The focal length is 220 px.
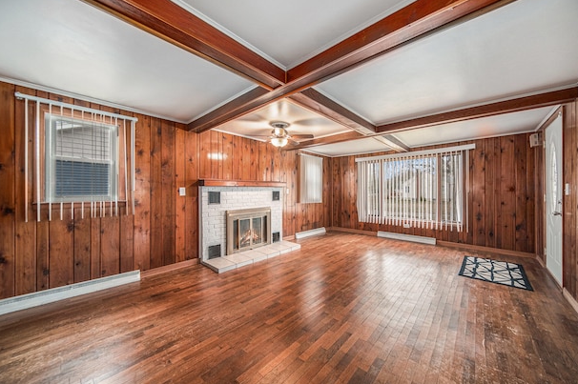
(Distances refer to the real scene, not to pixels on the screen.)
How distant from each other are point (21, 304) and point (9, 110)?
214 centimetres

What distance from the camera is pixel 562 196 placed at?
9.20 ft

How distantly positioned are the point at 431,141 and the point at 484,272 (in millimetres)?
2843

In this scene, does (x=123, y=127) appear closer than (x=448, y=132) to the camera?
Yes

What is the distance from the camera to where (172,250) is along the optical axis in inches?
142

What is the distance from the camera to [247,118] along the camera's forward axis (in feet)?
11.3

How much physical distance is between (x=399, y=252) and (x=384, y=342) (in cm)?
310

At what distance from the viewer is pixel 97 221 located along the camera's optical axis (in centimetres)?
293

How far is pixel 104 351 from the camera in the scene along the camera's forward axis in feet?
5.87

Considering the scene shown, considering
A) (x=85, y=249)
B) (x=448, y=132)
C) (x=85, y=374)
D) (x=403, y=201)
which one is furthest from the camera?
(x=403, y=201)

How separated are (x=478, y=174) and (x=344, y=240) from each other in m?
3.20

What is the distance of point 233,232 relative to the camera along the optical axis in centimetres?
425

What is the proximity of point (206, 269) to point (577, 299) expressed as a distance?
468cm

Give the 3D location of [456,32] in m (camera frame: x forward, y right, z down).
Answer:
(1.58, 1.19, -1.13)

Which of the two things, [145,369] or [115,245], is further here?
[115,245]

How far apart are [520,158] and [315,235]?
464cm

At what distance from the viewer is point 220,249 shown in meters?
4.12

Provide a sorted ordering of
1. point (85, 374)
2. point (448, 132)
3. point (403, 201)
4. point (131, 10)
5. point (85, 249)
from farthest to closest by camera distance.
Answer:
point (403, 201) → point (448, 132) → point (85, 249) → point (85, 374) → point (131, 10)

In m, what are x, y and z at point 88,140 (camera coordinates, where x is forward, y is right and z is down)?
(2.82, -2.58, -0.66)

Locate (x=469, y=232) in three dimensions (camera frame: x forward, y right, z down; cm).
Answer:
(485, 397, 91)

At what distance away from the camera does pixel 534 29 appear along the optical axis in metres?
1.56

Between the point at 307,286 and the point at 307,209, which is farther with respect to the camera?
the point at 307,209

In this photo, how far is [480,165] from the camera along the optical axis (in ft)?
15.5
